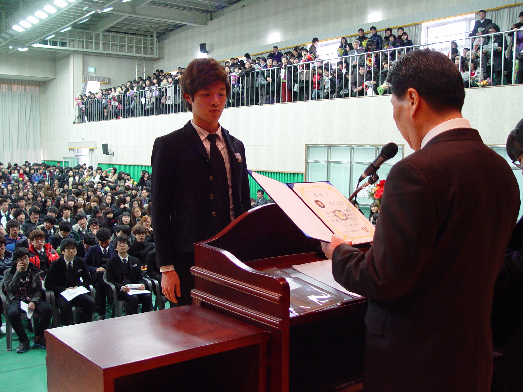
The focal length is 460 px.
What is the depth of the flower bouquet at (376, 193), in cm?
180.6
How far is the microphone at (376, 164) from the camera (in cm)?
154.8
